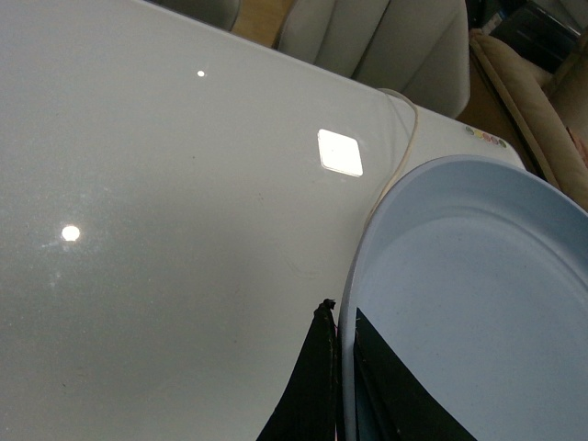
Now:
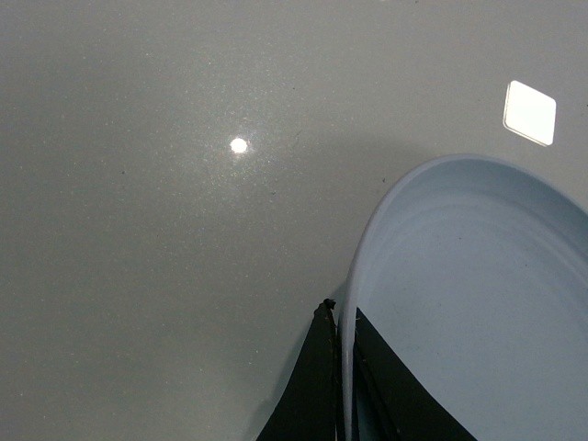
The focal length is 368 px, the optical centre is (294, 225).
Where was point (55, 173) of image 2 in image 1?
out of view
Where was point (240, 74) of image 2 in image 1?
out of view
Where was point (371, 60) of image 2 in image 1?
[21, 157]
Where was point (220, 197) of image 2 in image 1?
out of view
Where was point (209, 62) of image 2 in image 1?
out of view
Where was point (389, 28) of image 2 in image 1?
[36, 136]
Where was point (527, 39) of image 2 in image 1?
[150, 126]
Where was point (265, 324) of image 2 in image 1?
out of view
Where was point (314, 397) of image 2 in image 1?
on the gripper
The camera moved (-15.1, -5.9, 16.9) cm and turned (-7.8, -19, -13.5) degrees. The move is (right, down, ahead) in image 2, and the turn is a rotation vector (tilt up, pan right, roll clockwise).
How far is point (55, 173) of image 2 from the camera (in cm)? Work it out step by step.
In image 1: out of view, so can't triangulate
Depth by eye ≈ 15.4 cm
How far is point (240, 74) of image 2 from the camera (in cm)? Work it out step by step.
In image 1: out of view, so can't triangulate
Depth by eye ≈ 18.8 cm
